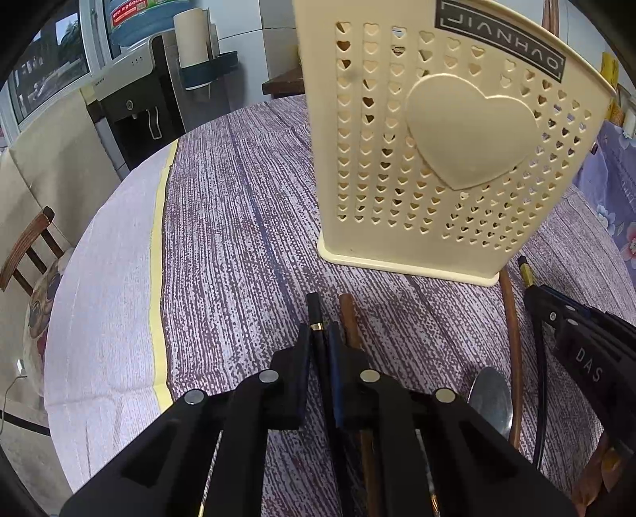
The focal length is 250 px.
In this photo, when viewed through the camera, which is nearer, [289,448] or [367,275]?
[289,448]

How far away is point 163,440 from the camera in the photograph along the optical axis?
46 millimetres

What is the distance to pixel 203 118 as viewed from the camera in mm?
563

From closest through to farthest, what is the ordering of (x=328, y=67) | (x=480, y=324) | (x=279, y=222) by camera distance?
(x=328, y=67) → (x=480, y=324) → (x=279, y=222)

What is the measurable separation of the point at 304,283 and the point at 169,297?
0.306 feet

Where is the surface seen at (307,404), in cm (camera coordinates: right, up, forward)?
(-0.5, -6.8, 10.7)

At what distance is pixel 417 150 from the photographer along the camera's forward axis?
82mm

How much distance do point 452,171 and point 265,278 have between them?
0.120 metres

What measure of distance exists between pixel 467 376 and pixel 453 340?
0.077 ft

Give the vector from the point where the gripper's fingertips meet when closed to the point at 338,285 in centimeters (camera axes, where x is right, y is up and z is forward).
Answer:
(1.2, 2.4, 1.4)

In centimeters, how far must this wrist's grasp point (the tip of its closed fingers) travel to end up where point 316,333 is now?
1.5

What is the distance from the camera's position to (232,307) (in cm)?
14.0

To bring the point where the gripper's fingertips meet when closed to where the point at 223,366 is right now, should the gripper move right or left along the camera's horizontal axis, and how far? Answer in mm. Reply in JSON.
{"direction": "left", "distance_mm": 51}

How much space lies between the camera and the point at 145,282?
15.1cm

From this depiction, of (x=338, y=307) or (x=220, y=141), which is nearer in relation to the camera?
(x=338, y=307)

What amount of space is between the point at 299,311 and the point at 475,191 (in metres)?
0.111

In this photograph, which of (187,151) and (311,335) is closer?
(311,335)

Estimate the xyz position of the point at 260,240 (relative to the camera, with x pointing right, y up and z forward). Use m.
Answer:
(-0.041, 0.020, 0.170)

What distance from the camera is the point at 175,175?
233mm

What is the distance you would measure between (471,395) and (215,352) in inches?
5.45

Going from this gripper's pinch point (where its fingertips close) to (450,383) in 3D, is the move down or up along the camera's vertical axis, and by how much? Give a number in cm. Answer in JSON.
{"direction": "down", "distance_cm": 2.8}

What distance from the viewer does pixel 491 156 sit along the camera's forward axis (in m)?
0.071

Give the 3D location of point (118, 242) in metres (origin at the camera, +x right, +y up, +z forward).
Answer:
(-0.195, 0.024, 0.177)

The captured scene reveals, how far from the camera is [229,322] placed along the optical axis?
0.134 m

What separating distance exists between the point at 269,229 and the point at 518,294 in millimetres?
192

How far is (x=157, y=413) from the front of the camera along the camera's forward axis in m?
0.099

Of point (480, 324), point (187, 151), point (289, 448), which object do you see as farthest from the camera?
point (187, 151)
